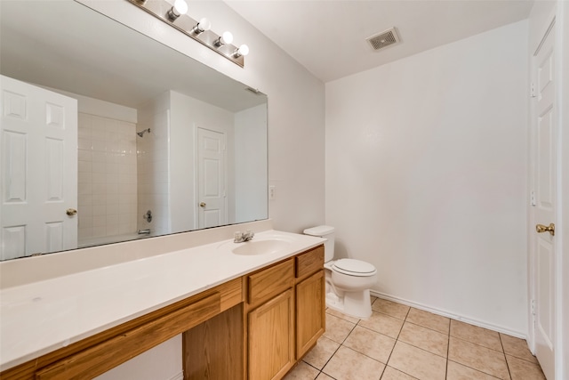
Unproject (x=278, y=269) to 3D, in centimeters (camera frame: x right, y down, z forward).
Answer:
(-3, 42, 116)

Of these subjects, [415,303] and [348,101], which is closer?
[415,303]

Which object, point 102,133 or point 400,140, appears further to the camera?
point 400,140

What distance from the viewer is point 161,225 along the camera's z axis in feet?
3.97

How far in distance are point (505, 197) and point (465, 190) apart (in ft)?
0.83

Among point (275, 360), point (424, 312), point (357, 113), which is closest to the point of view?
point (275, 360)

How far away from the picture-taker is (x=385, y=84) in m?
2.28

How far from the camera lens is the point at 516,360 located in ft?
4.83

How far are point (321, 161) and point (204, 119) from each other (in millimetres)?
1506

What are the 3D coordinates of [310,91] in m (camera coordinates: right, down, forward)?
(0.29, -1.10, 2.43)

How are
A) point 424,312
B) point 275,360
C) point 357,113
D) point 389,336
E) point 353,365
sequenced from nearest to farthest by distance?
point 275,360 < point 353,365 < point 389,336 < point 424,312 < point 357,113

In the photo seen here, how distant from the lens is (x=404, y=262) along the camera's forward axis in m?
2.19

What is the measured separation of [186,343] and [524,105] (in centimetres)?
290

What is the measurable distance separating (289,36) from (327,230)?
183 cm

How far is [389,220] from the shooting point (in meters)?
2.26

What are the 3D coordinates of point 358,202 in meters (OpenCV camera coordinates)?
(0.83, 0.14, 2.45)

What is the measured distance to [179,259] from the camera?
111 cm

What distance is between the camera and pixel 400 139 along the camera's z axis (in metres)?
2.19

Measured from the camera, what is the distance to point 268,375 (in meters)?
1.12

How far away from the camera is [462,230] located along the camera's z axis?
6.25 ft

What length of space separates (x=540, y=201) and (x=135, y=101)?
2.47m

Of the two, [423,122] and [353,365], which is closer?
[353,365]

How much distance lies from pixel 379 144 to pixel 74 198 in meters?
2.41
